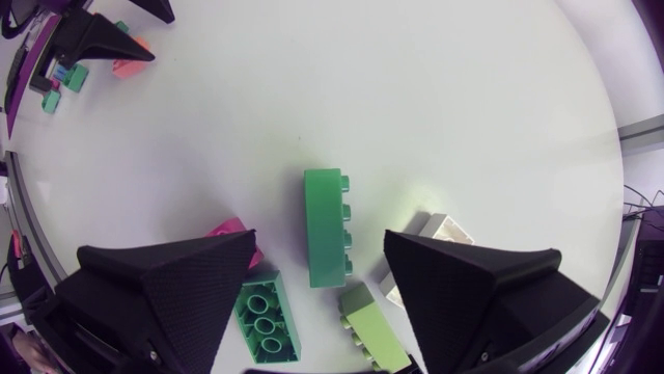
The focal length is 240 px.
> How much jaw opening does the long green brick seen at (x=327, y=225) require in cm?
1.9 cm
> Estimate the camera's range to the long green brick seen at (x=327, y=225). I need it in cm.
11.8 cm
